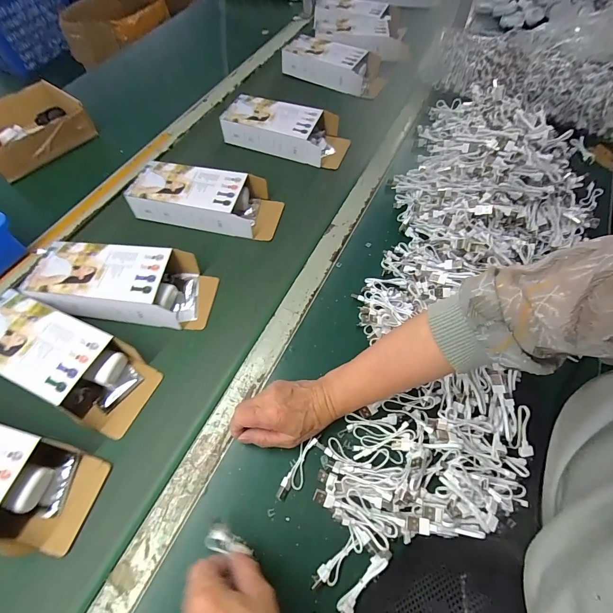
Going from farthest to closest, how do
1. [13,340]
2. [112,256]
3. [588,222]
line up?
[588,222] > [112,256] > [13,340]

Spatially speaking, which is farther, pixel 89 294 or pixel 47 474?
pixel 89 294

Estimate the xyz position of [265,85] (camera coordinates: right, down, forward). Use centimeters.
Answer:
(-10.8, -58.4, 85.4)

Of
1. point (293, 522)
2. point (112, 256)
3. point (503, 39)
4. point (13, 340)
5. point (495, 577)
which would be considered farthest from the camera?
point (503, 39)

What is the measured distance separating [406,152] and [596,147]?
0.39 m

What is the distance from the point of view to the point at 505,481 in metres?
0.35

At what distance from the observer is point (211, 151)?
2.269ft

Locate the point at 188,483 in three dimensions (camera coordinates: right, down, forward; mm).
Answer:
(-139, 209, 381)

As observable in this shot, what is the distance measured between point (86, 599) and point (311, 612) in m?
0.23

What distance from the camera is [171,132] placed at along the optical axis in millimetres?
699

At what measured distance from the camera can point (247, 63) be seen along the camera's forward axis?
82.7 centimetres

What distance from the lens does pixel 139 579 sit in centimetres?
33.8

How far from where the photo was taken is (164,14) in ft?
5.95

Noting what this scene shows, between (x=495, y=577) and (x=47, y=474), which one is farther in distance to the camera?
(x=47, y=474)

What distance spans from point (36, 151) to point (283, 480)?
0.77 meters

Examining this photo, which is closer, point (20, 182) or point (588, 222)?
point (588, 222)

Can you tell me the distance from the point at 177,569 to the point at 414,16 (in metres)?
1.37

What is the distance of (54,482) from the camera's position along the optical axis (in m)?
0.38

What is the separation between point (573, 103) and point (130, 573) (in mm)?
1019

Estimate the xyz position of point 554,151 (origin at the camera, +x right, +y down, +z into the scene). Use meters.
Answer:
(0.375, -0.234, 0.487)

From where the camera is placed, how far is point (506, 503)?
1.102ft

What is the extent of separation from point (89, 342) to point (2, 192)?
1.620ft

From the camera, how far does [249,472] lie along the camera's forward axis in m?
0.38
